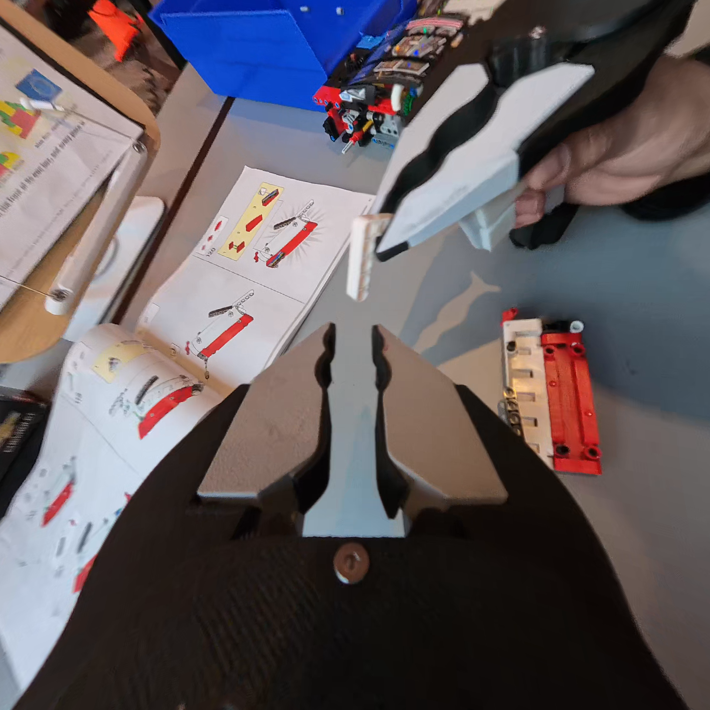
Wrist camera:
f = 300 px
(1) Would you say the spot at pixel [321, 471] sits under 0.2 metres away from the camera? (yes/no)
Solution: yes
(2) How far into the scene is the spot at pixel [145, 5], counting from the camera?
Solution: around 1.53 metres
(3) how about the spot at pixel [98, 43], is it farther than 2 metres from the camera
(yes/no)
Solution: yes
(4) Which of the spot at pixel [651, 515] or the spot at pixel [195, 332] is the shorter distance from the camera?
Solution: the spot at pixel [651, 515]
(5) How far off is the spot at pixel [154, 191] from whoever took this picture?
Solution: around 0.44 metres
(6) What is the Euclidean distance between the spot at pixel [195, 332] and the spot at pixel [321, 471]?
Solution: around 0.28 metres
